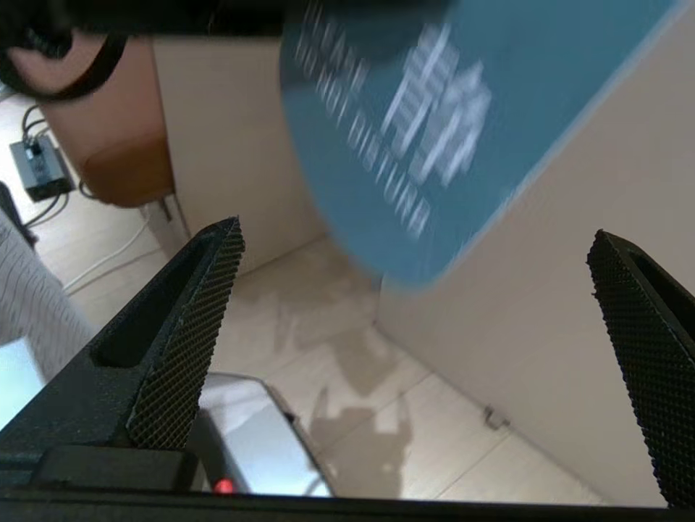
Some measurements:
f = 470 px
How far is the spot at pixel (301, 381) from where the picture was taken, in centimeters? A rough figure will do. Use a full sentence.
The camera sees the spot at pixel (301, 381) at a depth of 99 cm.
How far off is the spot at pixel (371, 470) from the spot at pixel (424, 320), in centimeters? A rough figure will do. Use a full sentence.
The Euclidean distance from the spot at pixel (424, 320) to the spot at pixel (371, 470) measures 30 cm.
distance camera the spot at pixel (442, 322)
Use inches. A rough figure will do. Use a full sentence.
Relative to the camera, the spot at pixel (442, 322) sits at a depth of 33 in.
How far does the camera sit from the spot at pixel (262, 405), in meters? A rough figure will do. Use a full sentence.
The spot at pixel (262, 405) appears at a camera distance of 0.73 m.
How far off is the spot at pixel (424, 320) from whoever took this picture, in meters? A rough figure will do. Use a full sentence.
The spot at pixel (424, 320) has a depth from the camera of 0.88 m.
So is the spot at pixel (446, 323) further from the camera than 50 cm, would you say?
Yep.
